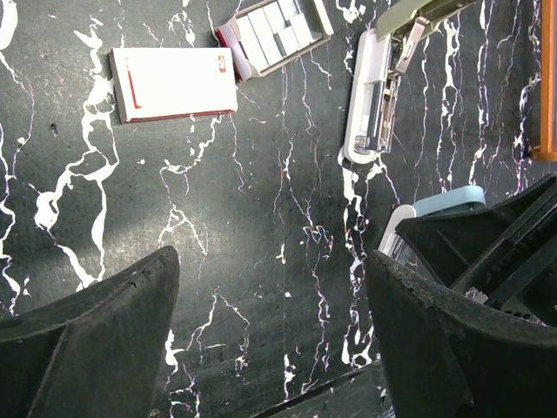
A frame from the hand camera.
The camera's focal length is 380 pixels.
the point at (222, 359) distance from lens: 10.9 inches
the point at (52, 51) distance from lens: 7.6 inches
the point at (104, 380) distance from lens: 3.3 inches
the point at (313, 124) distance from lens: 11.4 inches
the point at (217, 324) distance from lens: 10.6 inches
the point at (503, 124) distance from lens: 17.1 inches
